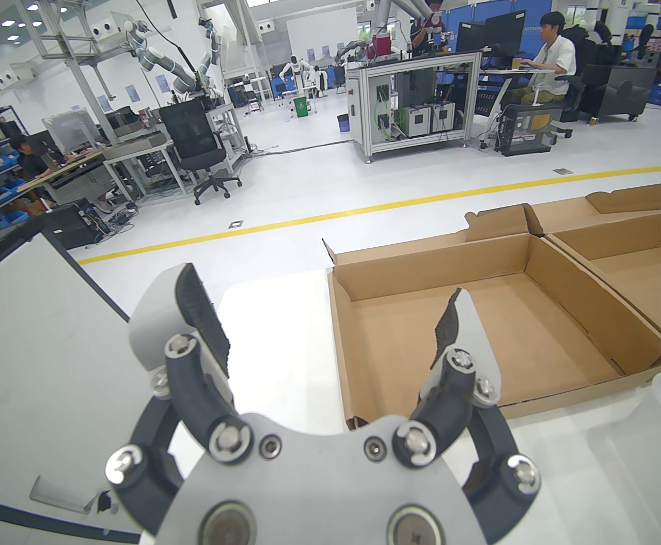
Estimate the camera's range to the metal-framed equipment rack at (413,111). The camera is 261.5 cm from the metal-framed equipment rack at (413,111).
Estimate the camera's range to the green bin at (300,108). The camera is 548.8 cm from the green bin at (300,108).
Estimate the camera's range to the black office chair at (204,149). The camera is 282.6 cm from the black office chair at (204,149).
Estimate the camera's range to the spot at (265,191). The camera is 283.9 cm from the spot at (265,191).
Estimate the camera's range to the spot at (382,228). The camera is 186.1 cm from the spot at (382,228).
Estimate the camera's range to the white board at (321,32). The camera is 472.2 cm from the white board at (321,32).
